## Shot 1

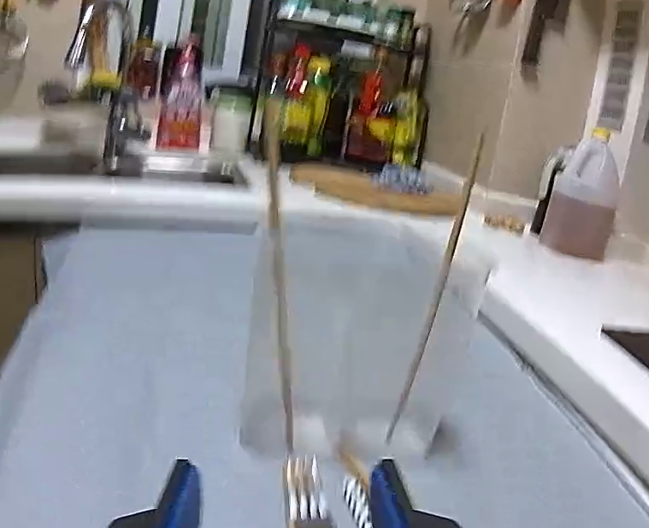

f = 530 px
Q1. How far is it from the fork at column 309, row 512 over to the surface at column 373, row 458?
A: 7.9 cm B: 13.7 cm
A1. A

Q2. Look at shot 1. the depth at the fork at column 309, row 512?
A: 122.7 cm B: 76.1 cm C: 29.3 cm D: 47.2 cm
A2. C

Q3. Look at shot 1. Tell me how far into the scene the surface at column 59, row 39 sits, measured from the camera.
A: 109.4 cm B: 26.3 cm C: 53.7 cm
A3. A

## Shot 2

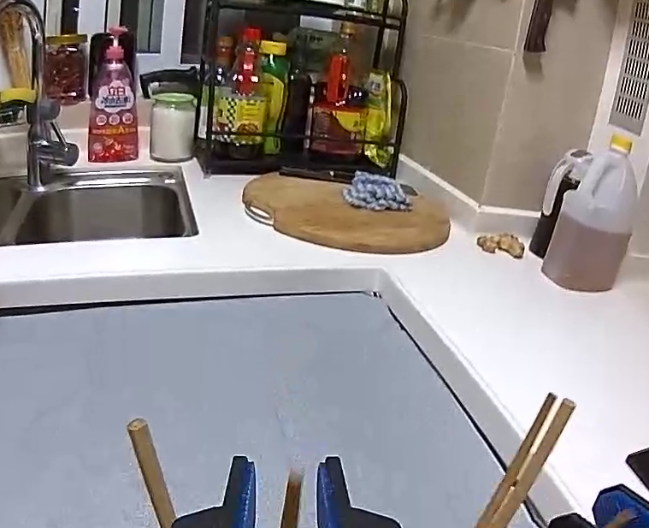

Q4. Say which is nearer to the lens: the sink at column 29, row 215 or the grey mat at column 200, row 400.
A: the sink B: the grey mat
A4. B

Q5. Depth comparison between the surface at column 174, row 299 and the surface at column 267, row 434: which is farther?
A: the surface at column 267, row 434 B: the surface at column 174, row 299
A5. B

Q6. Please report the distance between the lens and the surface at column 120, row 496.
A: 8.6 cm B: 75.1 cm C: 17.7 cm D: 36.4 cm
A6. D

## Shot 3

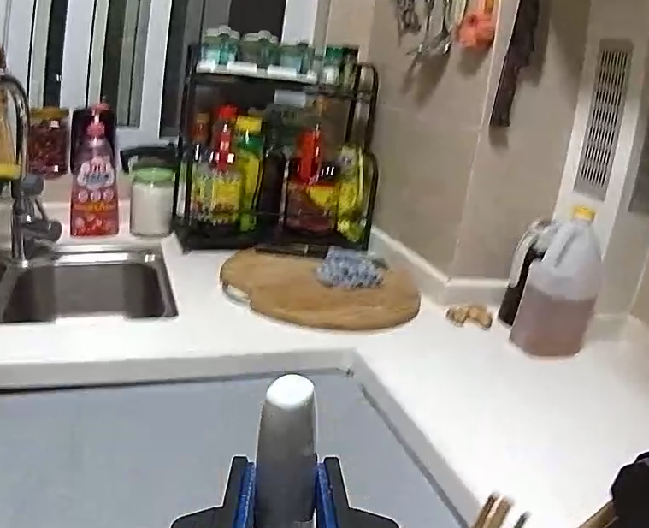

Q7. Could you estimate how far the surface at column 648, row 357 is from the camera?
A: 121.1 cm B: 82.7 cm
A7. B

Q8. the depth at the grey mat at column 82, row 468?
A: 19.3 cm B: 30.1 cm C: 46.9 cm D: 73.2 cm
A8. C

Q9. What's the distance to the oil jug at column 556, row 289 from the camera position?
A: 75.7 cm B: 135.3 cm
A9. A

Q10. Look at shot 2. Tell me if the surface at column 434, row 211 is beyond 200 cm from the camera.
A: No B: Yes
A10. A

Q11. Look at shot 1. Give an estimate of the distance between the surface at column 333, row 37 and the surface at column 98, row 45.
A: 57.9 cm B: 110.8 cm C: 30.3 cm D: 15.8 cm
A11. A

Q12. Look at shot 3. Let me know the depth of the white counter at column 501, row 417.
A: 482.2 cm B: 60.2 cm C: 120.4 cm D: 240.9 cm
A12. B

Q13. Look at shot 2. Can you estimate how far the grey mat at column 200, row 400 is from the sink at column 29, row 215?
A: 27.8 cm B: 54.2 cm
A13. B

